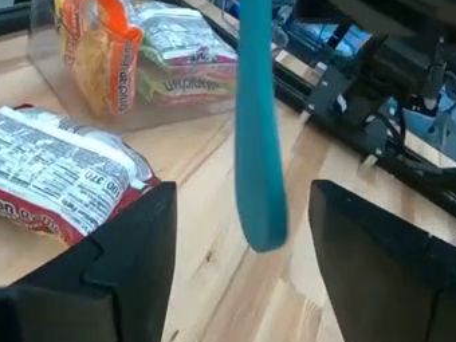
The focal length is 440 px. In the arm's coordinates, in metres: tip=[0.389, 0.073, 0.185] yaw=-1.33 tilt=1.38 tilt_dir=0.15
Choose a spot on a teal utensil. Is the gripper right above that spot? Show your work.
Teal utensil: at (256, 81)
Going straight down, the gripper lands at: (250, 200)
Gap right in the image ≈ -0.012 m
Gap up in the image ≈ 0.009 m
Image right, in the arm's axes = (cos(yaw), sin(yaw)) = (cos(-1.33), sin(-1.33)) = (0.238, -0.971)
Image up, in the arm's axes = (-sin(yaw), cos(yaw)) = (0.971, 0.238)
Move = gap right * image right + gap up * image up = -0.012 * (0.238, -0.971) + 0.009 * (0.971, 0.238) = (0.006, 0.014) m
New position = tip + move = (0.389, 0.073) + (0.006, 0.014) = (0.395, 0.087) m
Length of the move = sqrt(0.006^2 + 0.014^2) = 0.015 m
Lined up (within 0.02 m)? 0.015 < 0.02, so yes
